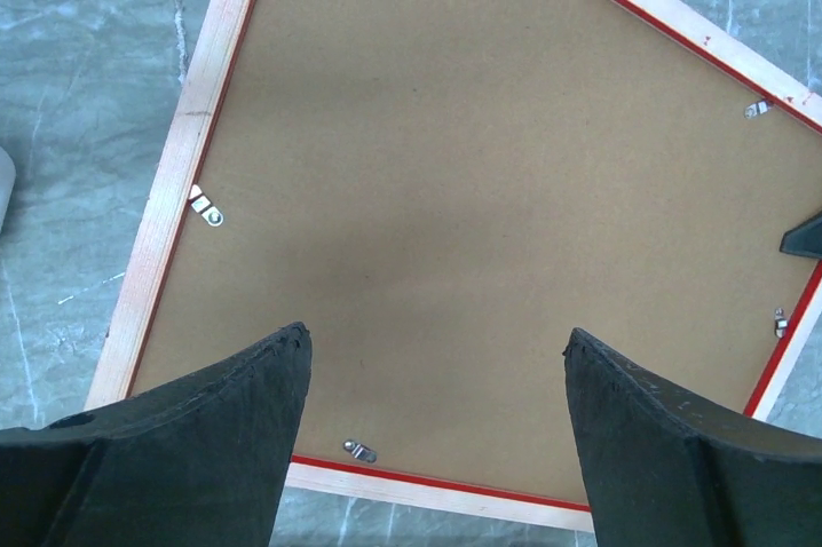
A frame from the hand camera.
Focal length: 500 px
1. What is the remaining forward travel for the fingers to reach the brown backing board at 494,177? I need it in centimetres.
13.1
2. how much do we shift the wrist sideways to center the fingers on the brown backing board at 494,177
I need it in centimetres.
right by 2.4
